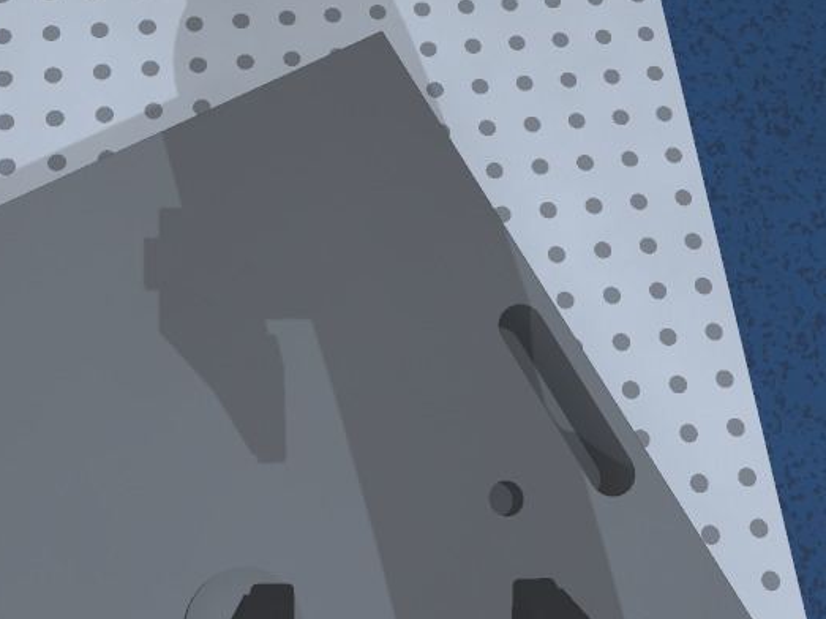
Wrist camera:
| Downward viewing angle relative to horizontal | 72 degrees |
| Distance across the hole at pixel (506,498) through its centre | 0.01 m |
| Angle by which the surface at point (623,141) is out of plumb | 90 degrees |
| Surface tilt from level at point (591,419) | 90 degrees |
